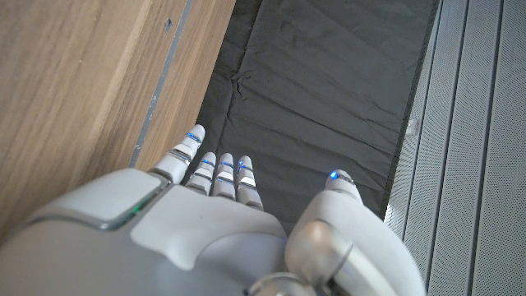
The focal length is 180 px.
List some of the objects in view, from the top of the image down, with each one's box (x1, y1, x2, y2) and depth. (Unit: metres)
black fabric sheet: [196, 0, 436, 231]; 0.720 m
gray perforated metal panel: [428, 0, 501, 296]; 1.070 m
gray perforated metal panel: [404, 0, 466, 282]; 1.362 m
wooden panel: [137, 0, 235, 169]; 0.346 m
gray perforated metal panel: [385, 8, 440, 239]; 1.490 m

